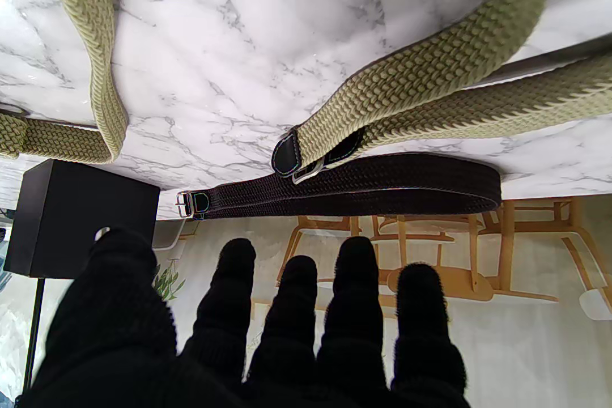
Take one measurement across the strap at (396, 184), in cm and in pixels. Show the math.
True size ~ 34.1 cm
Edges: (212, 188), (499, 182)
Size in the image = sqrt((499 - 212)**2 + (188 - 182)**2) = 287 px
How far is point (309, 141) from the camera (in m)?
0.23
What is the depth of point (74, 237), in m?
0.39
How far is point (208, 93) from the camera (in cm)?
21.6
